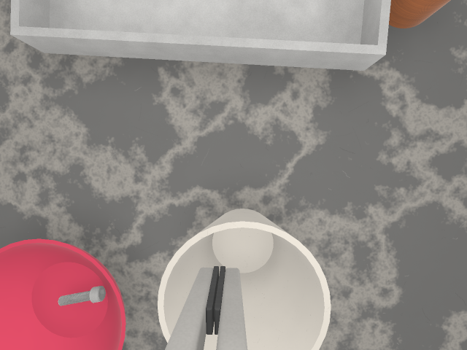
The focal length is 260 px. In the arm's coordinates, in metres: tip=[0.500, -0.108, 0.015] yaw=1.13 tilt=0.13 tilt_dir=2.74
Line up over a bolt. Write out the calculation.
Bolt: at (84, 296)
Going straight down, the gripper lands at: (230, 219)
Offset right in the image: about -0.122 m
Offset up in the image: about -0.065 m
Image right, in the arm's axes = (cos(yaw), sin(yaw)) = (cos(1.13), sin(1.13)) = (0.427, 0.904)
Image up, in the arm's axes = (-sin(yaw), cos(yaw)) = (-0.904, 0.427)
Move = offset right * image right + offset up * image up = -0.122 * (0.427, 0.904) + (-0.065) * (-0.904, 0.427) = (0.007, -0.138) m
Goal = tip + move = (0.500, -0.108) + (0.007, -0.138) = (0.507, -0.246) m
Length of the move = sqrt(0.007^2 + (-0.138)^2) = 0.138 m
Lined up already (within 0.02 m)? 0.138 >= 0.02, so no
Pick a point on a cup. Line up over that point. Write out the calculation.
Cup: at (267, 282)
Going straight down, the gripper lands at: (230, 219)
Offset right in the image: about 0.029 m
Offset up in the image: about -0.043 m
Image right, in the arm's axes = (cos(yaw), sin(yaw)) = (cos(1.13), sin(1.13)) = (0.427, 0.904)
Image up, in the arm's axes = (-sin(yaw), cos(yaw)) = (-0.904, 0.427)
Move = offset right * image right + offset up * image up = 0.029 * (0.427, 0.904) + (-0.043) * (-0.904, 0.427) = (0.051, 0.008) m
Goal = tip + move = (0.500, -0.108) + (0.051, 0.008) = (0.551, -0.100) m
Length of the move = sqrt(0.051^2 + 0.008^2) = 0.052 m
Lined up already (within 0.02 m)? 0.052 >= 0.02, so no
